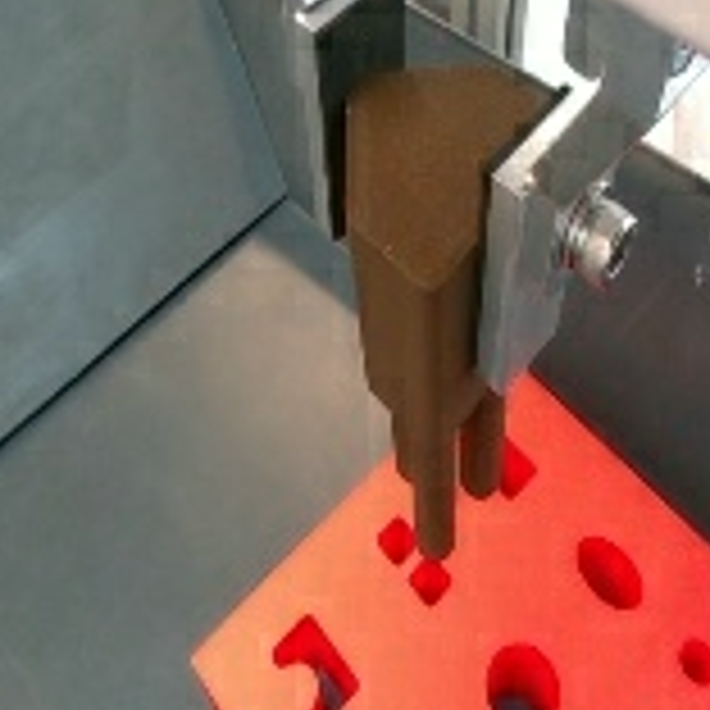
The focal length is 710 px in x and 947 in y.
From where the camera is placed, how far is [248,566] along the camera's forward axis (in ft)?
1.414

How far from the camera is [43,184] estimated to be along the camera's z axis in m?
0.515

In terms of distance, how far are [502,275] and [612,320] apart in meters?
0.317

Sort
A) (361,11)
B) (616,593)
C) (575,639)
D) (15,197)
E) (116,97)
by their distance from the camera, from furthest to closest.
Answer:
(116,97) → (15,197) → (616,593) → (575,639) → (361,11)

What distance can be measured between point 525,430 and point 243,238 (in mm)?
276

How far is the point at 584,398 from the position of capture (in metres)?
0.446

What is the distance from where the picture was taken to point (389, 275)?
12.2 centimetres

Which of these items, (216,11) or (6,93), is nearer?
(6,93)

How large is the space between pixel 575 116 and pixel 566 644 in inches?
10.94

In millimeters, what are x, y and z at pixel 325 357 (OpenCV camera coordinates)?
(-21, 2, 512)

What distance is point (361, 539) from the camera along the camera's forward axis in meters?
0.379

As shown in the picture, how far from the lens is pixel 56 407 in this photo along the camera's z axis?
1.657 feet

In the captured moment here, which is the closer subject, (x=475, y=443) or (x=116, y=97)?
(x=475, y=443)

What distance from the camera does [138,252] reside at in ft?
1.776

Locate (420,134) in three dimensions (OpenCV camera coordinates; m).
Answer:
(0.012, -0.029, 0.128)

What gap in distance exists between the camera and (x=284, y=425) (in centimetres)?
48.3

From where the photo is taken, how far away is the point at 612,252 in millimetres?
112

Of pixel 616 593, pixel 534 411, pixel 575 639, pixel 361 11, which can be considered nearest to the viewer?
pixel 361 11

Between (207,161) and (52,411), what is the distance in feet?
0.606

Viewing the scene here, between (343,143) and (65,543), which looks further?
(65,543)

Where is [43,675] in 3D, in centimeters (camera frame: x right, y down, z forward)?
(-17.8, 13.8, 40.4)

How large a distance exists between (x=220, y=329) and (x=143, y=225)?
0.084 m

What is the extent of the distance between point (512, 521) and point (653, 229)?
0.137 meters
